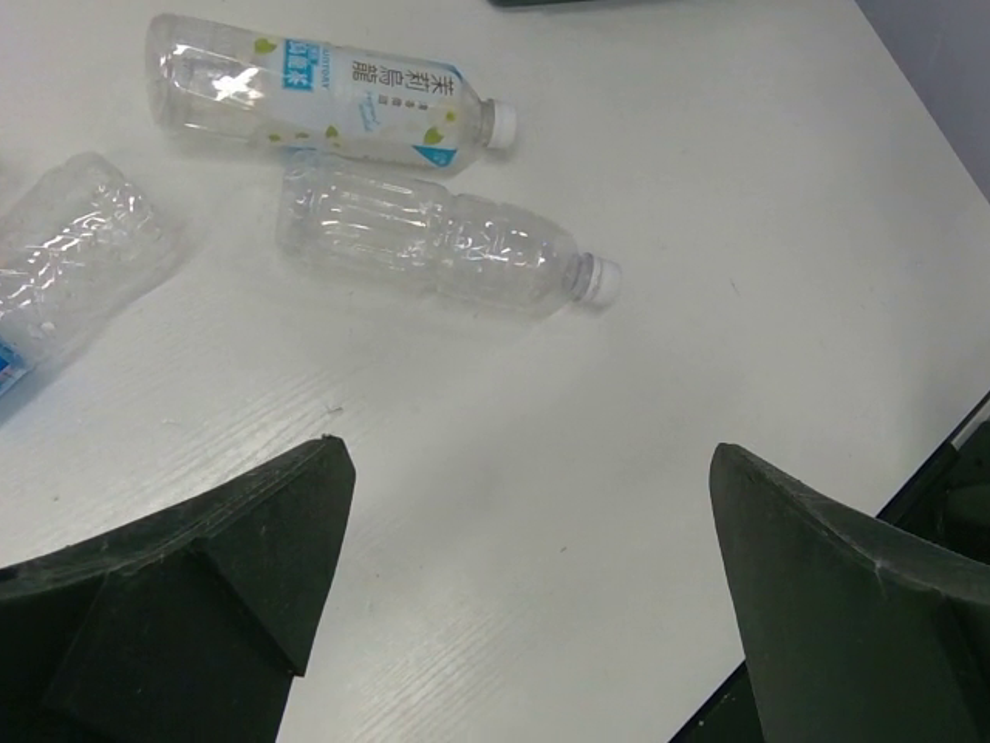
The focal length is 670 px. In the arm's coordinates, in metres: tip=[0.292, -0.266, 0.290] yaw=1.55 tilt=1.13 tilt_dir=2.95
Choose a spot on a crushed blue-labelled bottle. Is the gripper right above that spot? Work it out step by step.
Crushed blue-labelled bottle: at (23, 287)
Where the gripper would land: (398, 497)
Error right in the picture ≈ -0.209 m
Error up in the picture ≈ 0.111 m
Picture right, in the arm's axes = (cos(yaw), sin(yaw)) = (cos(1.55), sin(1.55)) = (0.021, 1.000)
Picture up, in the arm's axes = (-sin(yaw), cos(yaw)) = (-1.000, 0.021)
Move = error right × picture right + error up × picture up = -0.209 × (0.021, 1.000) + 0.111 × (-1.000, 0.021) = (-0.115, -0.207) m
New position = tip + move = (0.292, -0.266) + (-0.115, -0.207) = (0.177, -0.473) m
Distance to move = √((-0.115)² + (-0.207)²) = 0.237 m
Lined up (within 0.02 m)? 0.237 ≥ 0.02, so no
